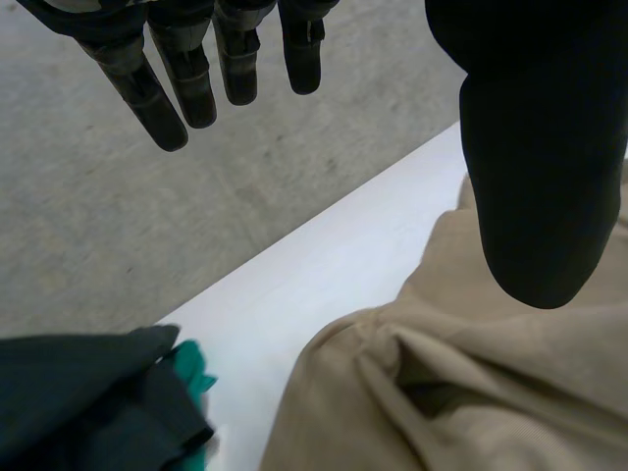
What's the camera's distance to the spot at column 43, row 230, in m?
0.533 m

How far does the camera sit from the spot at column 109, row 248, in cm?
57.9 cm

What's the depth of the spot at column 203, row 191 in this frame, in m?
0.636 m

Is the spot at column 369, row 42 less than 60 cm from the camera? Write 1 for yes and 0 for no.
0

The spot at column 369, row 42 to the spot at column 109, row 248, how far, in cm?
59.9 cm

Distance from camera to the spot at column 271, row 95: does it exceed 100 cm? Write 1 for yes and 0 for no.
0

